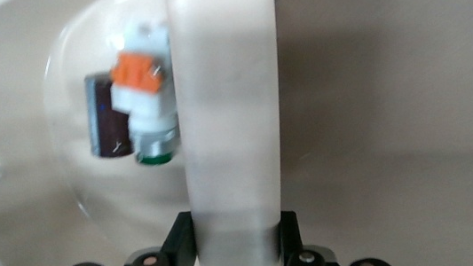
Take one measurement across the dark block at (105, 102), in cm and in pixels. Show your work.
Actual size ~ 5.6 cm
Edge pixels: (102, 72), (112, 157)
Size in pixels = sqrt((112 - 102)**2 + (157 - 72)**2) = 86 px
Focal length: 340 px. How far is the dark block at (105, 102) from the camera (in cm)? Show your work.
Distance = focal length * actual size / size in pixels = 340 * 5.6 / 86 = 22.1 cm
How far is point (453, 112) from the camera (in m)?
0.17
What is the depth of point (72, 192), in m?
0.28
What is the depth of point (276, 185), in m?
0.15
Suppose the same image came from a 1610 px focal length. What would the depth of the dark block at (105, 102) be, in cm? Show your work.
Distance = focal length * actual size / size in pixels = 1610 * 5.6 / 86 = 104.8 cm
